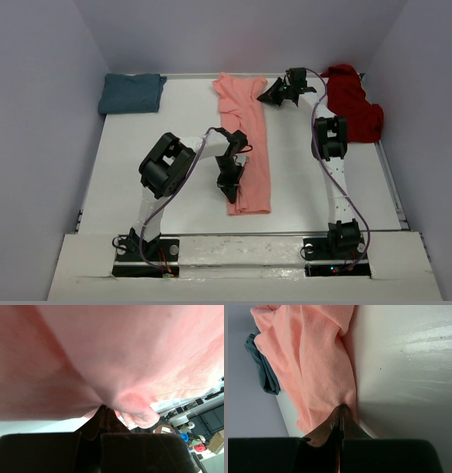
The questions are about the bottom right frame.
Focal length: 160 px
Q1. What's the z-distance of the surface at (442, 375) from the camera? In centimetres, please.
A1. Around 6.6 centimetres.

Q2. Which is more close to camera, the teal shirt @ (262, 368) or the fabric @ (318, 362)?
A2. The fabric is closer to the camera.

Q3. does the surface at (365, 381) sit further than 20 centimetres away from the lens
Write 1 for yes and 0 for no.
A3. 0

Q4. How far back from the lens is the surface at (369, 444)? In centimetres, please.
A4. 3.3 centimetres from the camera.

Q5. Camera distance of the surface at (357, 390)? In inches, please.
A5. Estimated at 5.1 inches.

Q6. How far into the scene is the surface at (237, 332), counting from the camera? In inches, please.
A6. About 25.4 inches from the camera.

